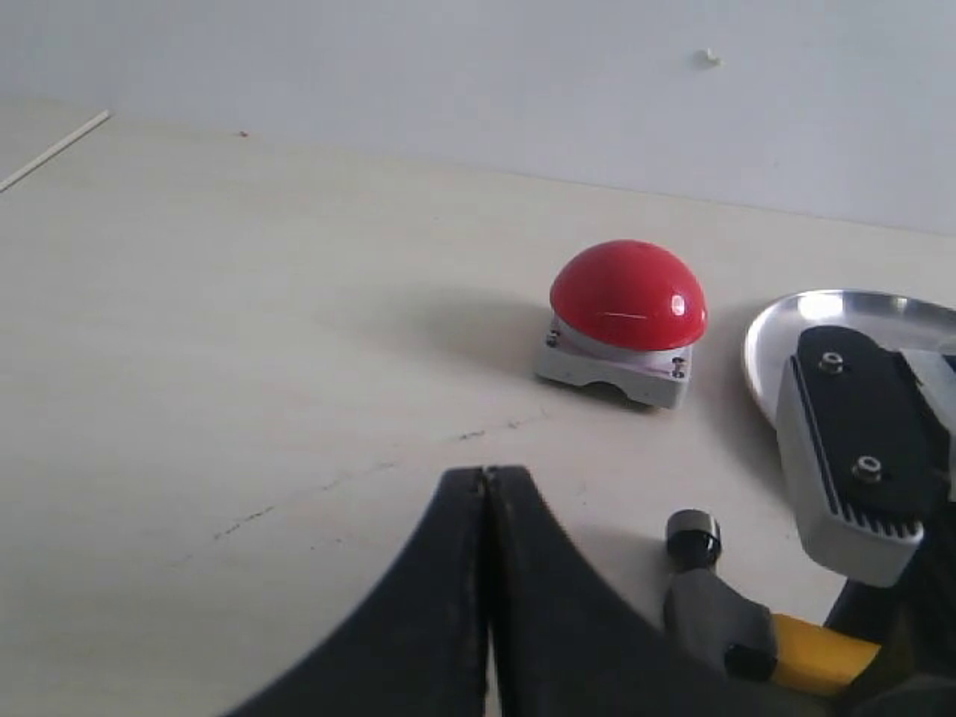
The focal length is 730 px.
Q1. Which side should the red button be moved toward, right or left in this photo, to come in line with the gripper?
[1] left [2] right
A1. [1] left

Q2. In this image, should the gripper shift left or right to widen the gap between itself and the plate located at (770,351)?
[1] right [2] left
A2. [2] left

